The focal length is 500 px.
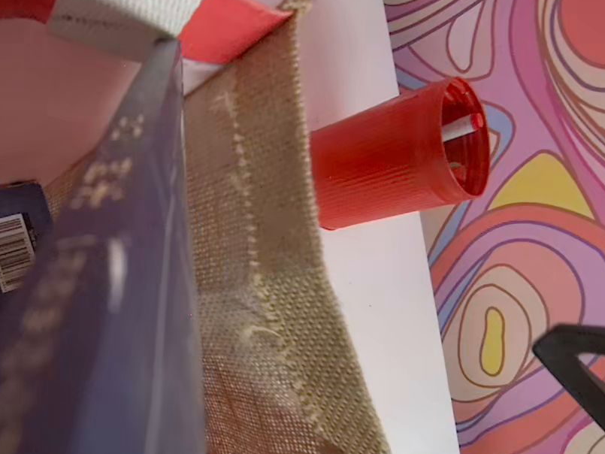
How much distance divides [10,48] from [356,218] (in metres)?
0.460

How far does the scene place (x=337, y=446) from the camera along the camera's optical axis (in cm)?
19.2

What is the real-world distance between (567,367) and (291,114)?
15.2cm

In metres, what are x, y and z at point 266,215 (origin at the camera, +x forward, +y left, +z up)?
(0.186, 0.014, 0.003)

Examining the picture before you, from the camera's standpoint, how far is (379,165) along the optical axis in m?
0.521

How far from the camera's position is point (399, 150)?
0.507 metres

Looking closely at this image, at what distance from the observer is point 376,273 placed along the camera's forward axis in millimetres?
672

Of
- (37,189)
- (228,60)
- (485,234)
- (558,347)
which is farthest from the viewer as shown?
(485,234)

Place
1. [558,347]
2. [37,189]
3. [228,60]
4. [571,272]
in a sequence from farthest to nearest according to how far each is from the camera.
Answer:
[571,272] > [37,189] > [558,347] > [228,60]

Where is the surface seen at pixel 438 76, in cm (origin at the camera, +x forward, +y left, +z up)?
(82.1, -17.5, 19.3)

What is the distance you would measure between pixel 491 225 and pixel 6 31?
0.739 m

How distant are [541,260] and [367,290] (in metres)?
0.253

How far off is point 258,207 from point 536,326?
2.220 ft

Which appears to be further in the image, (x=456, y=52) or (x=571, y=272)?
(x=456, y=52)

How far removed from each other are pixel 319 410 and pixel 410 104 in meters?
0.367

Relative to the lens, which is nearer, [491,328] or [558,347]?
[558,347]

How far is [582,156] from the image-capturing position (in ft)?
2.390

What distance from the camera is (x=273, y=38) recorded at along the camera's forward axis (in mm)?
179

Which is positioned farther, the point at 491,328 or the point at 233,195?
the point at 491,328

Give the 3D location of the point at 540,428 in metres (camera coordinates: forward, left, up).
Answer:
(0.776, -0.314, -0.266)

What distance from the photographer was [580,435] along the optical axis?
0.749m

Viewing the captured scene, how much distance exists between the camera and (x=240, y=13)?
16.1cm

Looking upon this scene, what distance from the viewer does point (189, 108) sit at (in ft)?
0.649
